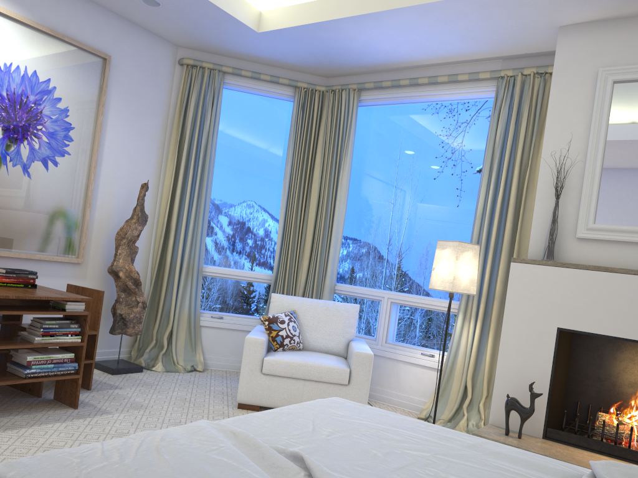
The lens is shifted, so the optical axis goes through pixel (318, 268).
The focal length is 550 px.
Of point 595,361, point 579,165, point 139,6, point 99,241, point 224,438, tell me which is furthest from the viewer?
point 99,241

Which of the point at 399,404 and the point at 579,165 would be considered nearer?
the point at 579,165

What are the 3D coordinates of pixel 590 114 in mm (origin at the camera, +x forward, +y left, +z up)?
(3064, -1507, 858)

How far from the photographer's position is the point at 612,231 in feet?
9.64

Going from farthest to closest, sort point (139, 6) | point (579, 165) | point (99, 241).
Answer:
point (99, 241) → point (139, 6) → point (579, 165)

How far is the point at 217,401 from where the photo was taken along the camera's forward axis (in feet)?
11.5

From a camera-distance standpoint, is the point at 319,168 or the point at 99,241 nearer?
the point at 99,241

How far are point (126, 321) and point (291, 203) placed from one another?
1.60 meters

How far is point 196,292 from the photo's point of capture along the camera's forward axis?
4363mm

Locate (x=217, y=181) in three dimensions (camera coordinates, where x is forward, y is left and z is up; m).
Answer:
(4.50, 0.83, 0.71)

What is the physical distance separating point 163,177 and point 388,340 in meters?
2.15

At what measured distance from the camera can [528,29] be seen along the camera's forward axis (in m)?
3.28

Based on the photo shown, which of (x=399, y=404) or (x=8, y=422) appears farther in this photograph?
(x=399, y=404)

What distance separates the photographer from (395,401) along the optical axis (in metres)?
4.00

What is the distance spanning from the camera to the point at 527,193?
3533 mm

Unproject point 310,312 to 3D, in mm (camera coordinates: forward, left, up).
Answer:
(3812, 58, -301)

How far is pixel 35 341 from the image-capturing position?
2.76 m

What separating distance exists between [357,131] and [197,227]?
4.91 feet

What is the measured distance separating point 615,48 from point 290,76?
2420 millimetres

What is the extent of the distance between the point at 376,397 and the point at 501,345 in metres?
1.25

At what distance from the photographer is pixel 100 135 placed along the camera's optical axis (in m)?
3.85

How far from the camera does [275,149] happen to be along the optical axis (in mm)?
4590

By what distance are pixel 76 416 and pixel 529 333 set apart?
246 centimetres
